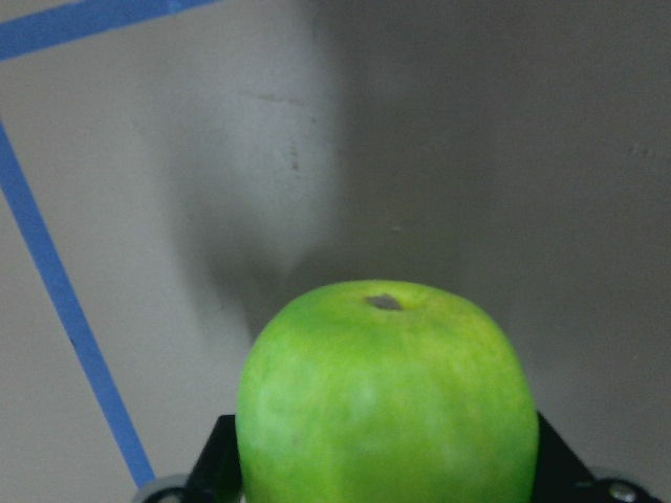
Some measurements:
> Point to the green apple, then give the depth in cm. (Use "NOT_FOUND" if it's out of view.)
[388, 398], 11.3 cm
> What is the direct line distance between the surface at [345, 33] and the surface at [490, 203]?
6.7 cm.
